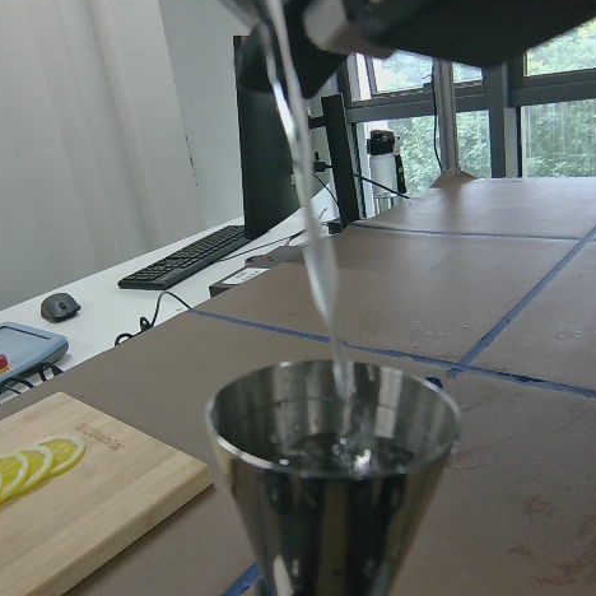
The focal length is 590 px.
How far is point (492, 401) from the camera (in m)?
0.492
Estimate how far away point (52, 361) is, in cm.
97.2
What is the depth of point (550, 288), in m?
0.691
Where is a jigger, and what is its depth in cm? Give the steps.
Position in the image: (324, 520)
Opposite edges: (226, 478), (438, 478)
Size in the image = 438 - 226 = 212 px
Physical size ~ 5.7 cm
Distance = focal length * physical size / size in the image = 590 * 5.7 / 212 = 15.9 cm
